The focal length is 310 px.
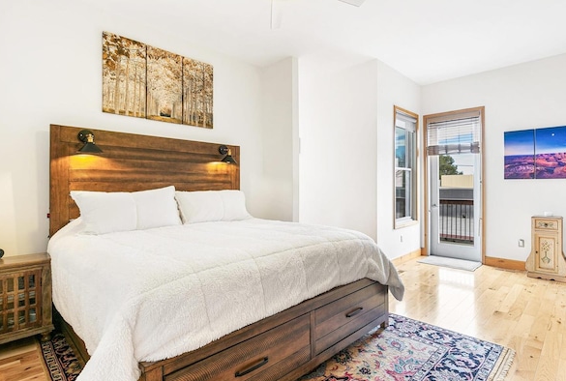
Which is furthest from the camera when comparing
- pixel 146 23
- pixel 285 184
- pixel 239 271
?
pixel 285 184

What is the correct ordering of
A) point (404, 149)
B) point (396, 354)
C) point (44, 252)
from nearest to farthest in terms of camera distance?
point (396, 354) → point (44, 252) → point (404, 149)

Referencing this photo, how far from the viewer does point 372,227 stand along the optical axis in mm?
4143

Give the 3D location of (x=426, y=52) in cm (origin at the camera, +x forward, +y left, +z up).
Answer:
(388, -182, 175)

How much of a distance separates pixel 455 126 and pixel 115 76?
4709 millimetres

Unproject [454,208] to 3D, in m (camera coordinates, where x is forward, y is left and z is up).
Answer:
(4.88, -2.76, -0.29)

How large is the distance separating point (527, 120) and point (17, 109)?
18.7 feet

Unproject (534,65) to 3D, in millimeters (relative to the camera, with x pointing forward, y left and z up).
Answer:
(4073, -3394, 1688)

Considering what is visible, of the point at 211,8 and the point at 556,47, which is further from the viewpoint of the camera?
the point at 556,47

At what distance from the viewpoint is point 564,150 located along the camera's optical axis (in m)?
3.81

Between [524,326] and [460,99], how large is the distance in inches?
137

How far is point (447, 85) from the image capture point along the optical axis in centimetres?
487

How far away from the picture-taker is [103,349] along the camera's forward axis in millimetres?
1148

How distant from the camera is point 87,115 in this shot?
2.91 meters

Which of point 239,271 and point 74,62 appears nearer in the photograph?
point 239,271

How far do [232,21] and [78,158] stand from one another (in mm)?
1969

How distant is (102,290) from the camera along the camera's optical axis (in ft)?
4.74

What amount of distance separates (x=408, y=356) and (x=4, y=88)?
3663mm

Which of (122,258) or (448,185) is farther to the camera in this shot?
(448,185)

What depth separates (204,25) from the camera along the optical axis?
3251 millimetres

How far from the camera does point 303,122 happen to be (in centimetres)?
513

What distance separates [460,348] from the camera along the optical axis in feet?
7.14

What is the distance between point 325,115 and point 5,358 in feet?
14.7
